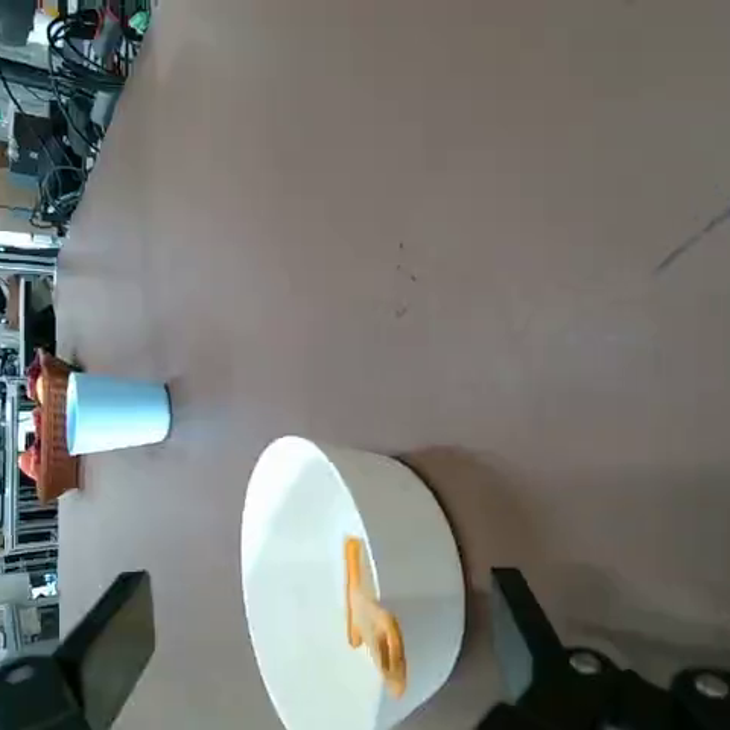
Robot self-check: advance 580 mm in gripper direction; still short of the cup at (110, 411)? (Y/N)
Answer:
N
How far ahead of the fingertips, along the gripper's axis, is the orange handle, in mm?
Answer:
31 mm
How far do the fingertips need to slide left or right to match up with the cup at (110, 411), in mm?
Answer:
left 212 mm
Calculate the tool-frame translation, excluding approach, that aligns the gripper with the orange handle. I need it in mm.
Answer:
right 13 mm, down 32 mm
